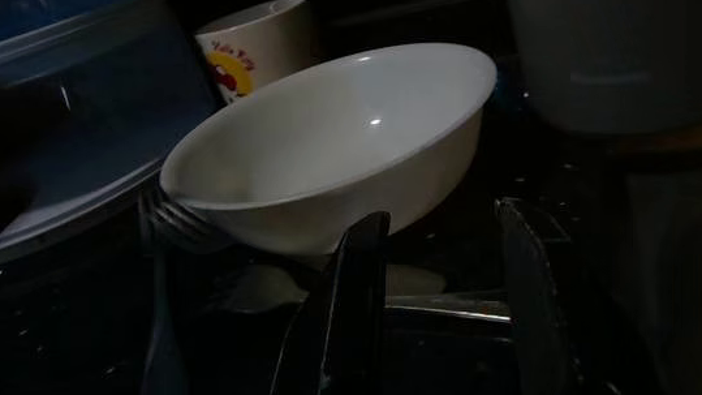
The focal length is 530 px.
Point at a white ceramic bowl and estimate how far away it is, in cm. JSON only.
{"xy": [365, 133], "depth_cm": 30.7}
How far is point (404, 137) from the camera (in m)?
0.289
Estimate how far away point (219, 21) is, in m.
0.399
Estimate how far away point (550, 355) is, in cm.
7.1
